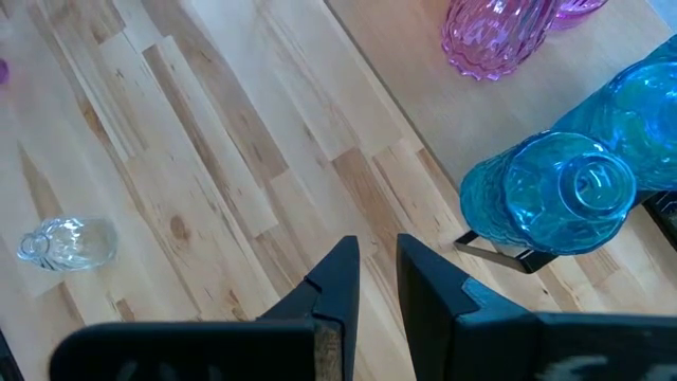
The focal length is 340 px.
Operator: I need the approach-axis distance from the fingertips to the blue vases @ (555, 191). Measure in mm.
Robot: ~43 mm
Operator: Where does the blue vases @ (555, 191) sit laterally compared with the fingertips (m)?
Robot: right 0.081 m
